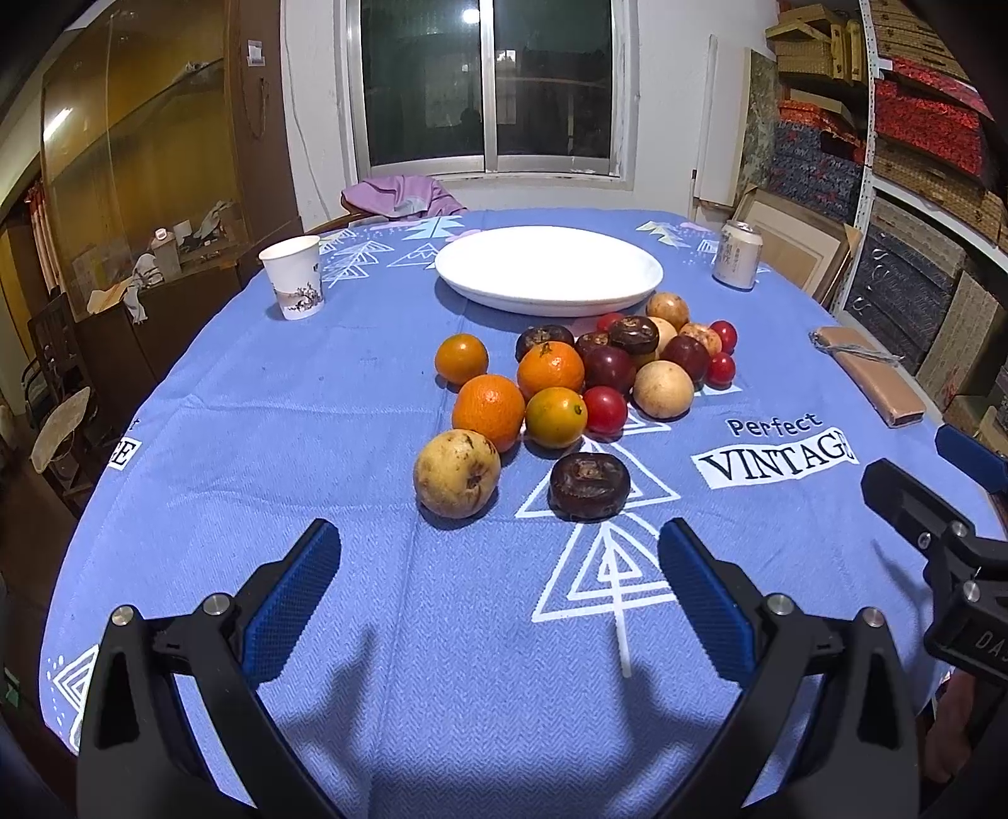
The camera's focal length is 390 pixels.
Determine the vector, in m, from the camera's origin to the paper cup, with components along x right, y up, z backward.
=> (-0.218, 0.161, -0.346)
